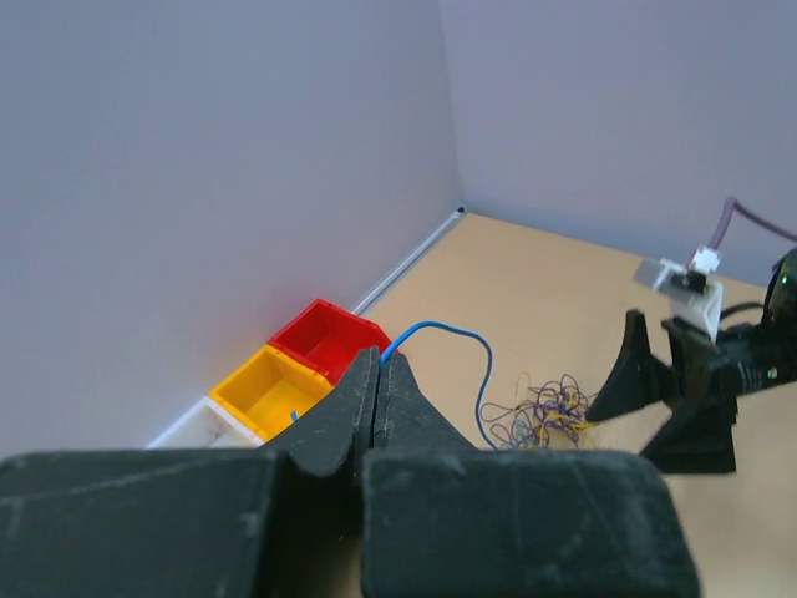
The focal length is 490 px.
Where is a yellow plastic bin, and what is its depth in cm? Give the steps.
Position in the image: (272, 385)
Opposite edges: (246, 362), (291, 414)
Size in the image = √((291 − 246)² + (414 − 362)²) = 69 px
Actual size ≈ 10.8 cm
Distance = focal length × actual size ÷ size in the image = 490 × 10.8 ÷ 69 = 76.7 cm
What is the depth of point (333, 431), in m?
0.085
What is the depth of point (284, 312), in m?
0.799
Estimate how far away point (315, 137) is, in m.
0.735
